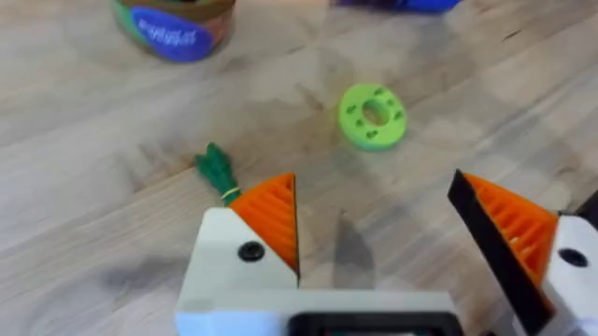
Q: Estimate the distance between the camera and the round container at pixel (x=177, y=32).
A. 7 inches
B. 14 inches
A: B. 14 inches
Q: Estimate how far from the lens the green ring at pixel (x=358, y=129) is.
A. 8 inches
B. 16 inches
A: B. 16 inches
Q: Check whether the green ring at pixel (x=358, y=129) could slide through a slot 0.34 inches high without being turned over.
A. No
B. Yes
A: A. No
